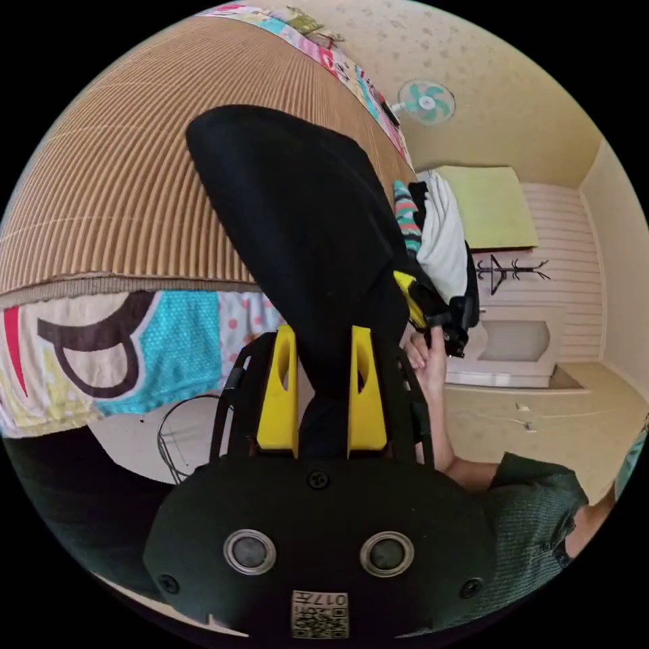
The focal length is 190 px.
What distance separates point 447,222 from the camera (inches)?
~18.4 inches

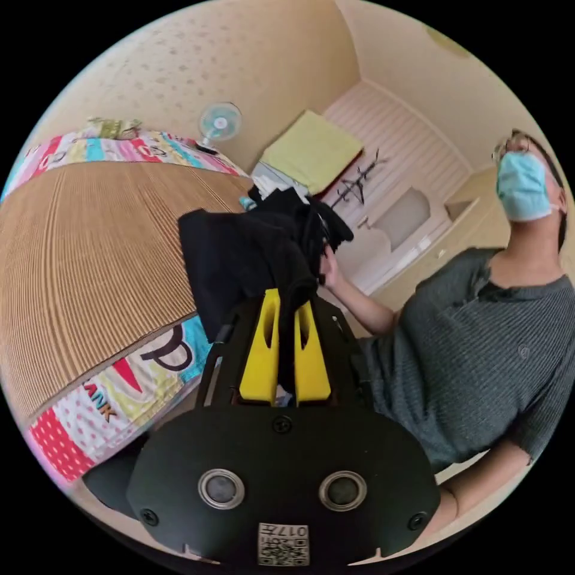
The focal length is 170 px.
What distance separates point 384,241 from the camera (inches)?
~91.3 inches

